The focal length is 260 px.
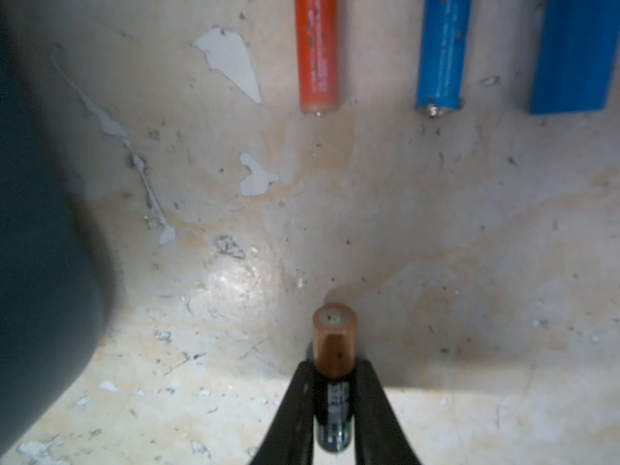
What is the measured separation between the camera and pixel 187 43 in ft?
0.224

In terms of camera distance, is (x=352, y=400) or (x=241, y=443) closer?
(x=352, y=400)

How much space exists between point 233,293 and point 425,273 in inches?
2.50

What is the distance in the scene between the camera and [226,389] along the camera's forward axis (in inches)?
4.09

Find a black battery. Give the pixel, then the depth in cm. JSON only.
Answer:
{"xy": [334, 351], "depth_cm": 7.8}

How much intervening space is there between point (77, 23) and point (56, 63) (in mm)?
12

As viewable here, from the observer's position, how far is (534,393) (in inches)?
3.60

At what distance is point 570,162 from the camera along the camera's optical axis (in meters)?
0.067

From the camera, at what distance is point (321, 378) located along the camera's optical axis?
0.082 meters

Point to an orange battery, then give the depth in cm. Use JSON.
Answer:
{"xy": [317, 59], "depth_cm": 5.8}

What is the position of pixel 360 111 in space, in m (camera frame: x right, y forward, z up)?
(0.014, 0.069, 0.030)

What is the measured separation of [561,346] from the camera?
8.5 cm

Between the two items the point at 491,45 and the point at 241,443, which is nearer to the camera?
the point at 491,45

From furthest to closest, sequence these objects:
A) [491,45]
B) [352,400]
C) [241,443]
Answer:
1. [241,443]
2. [352,400]
3. [491,45]

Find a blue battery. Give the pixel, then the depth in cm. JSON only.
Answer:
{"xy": [441, 56], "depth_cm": 5.6}

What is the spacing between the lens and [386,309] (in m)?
0.086

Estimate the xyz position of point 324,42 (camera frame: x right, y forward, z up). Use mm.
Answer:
(3, 57, 39)

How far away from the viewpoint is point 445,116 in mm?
67

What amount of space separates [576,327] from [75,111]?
0.166 m

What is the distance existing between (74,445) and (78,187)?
11.3cm
